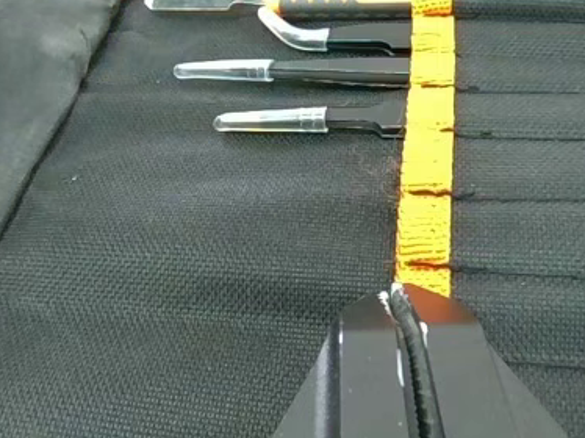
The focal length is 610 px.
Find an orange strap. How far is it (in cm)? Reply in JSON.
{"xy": [421, 222], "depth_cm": 12.1}
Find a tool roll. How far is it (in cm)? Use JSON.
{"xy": [577, 186], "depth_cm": 12.3}
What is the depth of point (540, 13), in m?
0.156
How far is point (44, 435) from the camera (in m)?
0.105
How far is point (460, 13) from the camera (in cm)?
15.9
